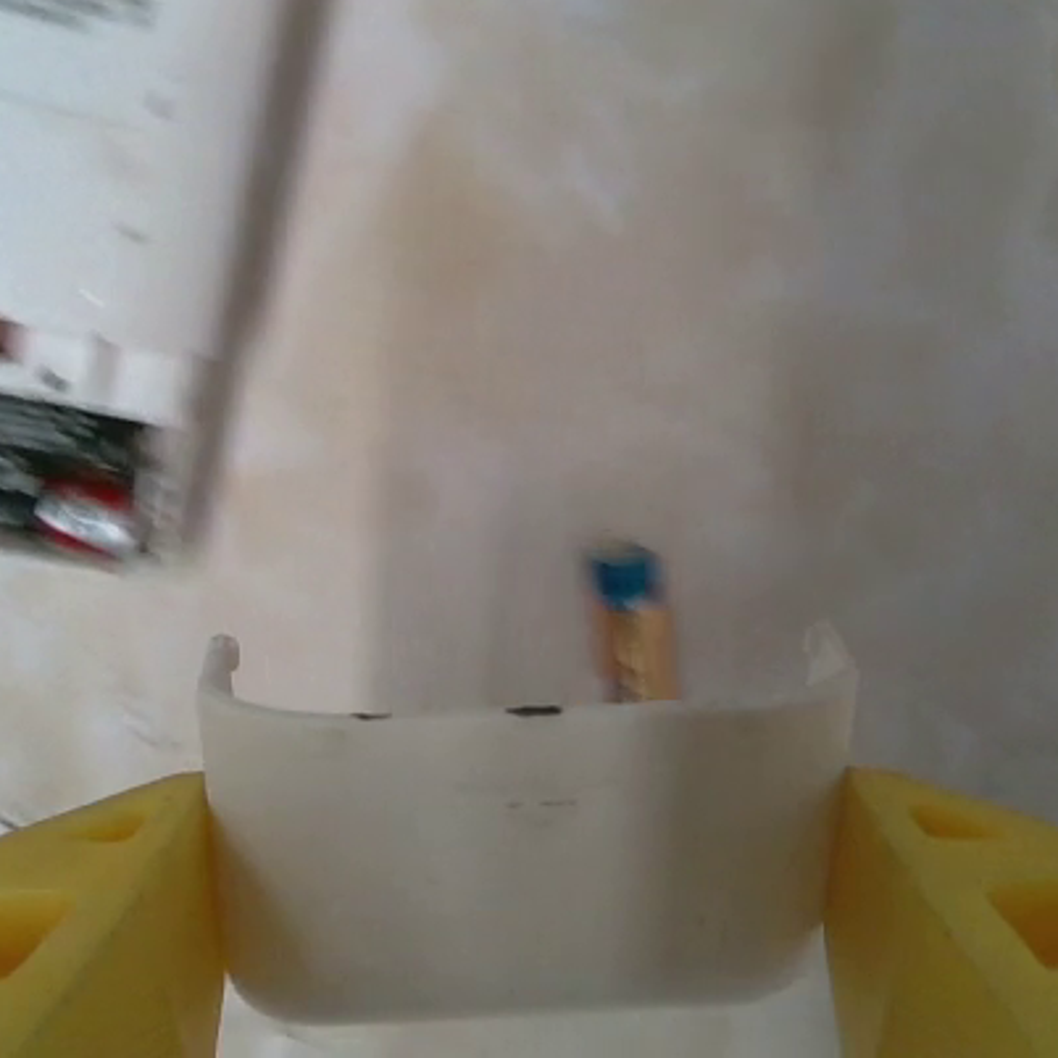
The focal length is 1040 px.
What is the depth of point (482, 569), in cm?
16.4
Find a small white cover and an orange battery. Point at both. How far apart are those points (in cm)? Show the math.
Small white cover: at (519, 848), depth ≈ 8.1 cm
Orange battery: at (627, 619), depth ≈ 16.0 cm
Offset in the image plane ≈ 1.7 cm
Depth offset = 16.0 − 8.1 = 7.9 cm
Straight-line distance = √(offset in the image plane² + depth offset²) = √(1.7² + 7.9²) = 8.1 cm
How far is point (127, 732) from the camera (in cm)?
15.9
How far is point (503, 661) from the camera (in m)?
0.167
